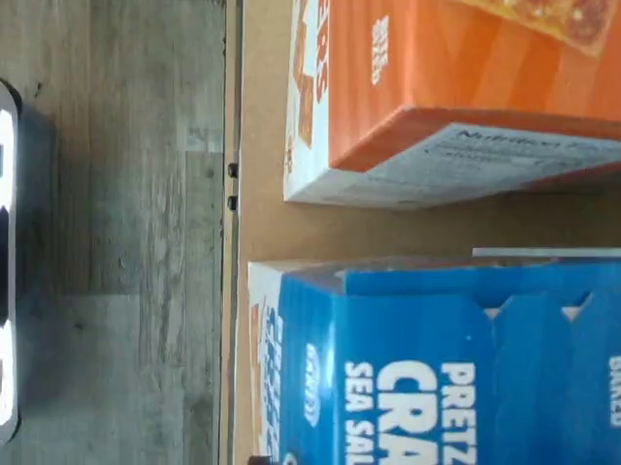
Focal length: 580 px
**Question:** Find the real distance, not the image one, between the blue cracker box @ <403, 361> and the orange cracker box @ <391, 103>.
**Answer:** 2.0 inches.

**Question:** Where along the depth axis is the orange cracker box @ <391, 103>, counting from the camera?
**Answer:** 4.7 inches.

